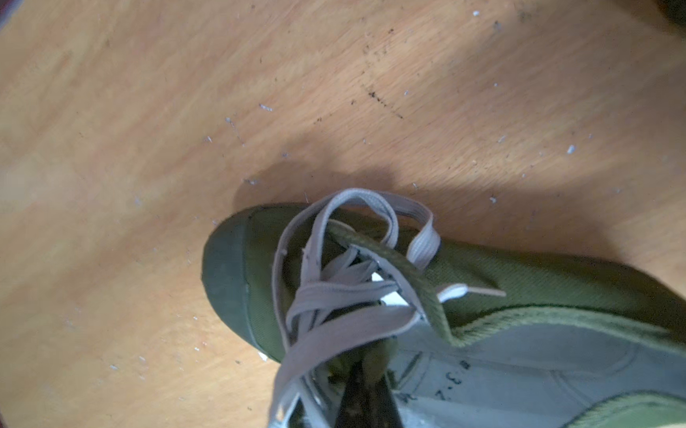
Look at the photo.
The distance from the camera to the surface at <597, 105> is 13.4 cm.
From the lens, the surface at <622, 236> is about 13.4 cm away.
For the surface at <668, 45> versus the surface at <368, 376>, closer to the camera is the surface at <368, 376>.
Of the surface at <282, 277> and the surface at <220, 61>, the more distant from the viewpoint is the surface at <220, 61>.
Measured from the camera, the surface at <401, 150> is 16.4 cm away.
